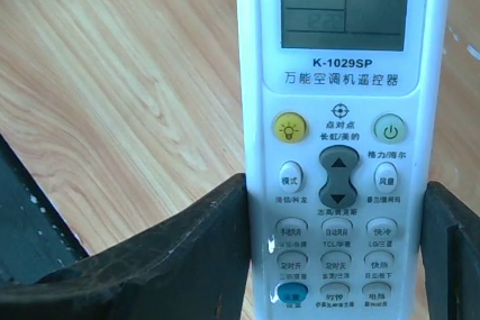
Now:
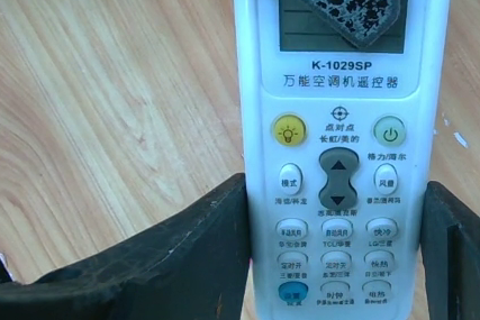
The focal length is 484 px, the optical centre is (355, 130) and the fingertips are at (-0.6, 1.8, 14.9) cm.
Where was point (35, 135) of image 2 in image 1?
[78, 128]
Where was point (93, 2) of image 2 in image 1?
out of view
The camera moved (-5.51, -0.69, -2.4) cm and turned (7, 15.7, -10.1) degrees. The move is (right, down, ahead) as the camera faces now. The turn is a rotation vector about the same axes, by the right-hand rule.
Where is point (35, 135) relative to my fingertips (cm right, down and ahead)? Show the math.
In image 1: (78, 128)
Lens distortion: small
Without the rotation = (78, 128) rotated by (-7, -15.7, 10.1) degrees = (-136, 120)
Parallax in x = -136 - 35 = -171 px
Pixels from centre = -136 - 355 = -491 px
Depth = (focal length · move right - pixels from centre · move ahead) / parallax = (484 · (-5.51) - (-491) · (-2.4)) / (-171) = (-2666.84 - 1178.4) / (-171) = -3845.24 / (-171) = 22.5 cm
Right of the camera ≈ -15.1 cm
Down from the camera ≈ 0.2 cm
From the fingertips = (right, down, depth) - fingertips = (-15.1, 0.2, 22.5) - (-0.6, 1.8, 14.9) = (-14.5, -1.6, 7.6) cm
Would the fingertips close on that exact spot? no
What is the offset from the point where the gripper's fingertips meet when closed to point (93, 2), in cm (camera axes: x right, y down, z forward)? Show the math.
In image 1: out of view, so can't triangulate
Depth ≈ 23.2 cm
Right of the camera ≈ -12.7 cm
Down from the camera ≈ -6.2 cm
From the fingertips = (right, down, depth) - fingertips = (-12.7, -6.2, 23.2) - (-0.6, 1.8, 14.9) = (-12.1, -8.0, 8.3) cm
Would the fingertips close on that exact spot? no
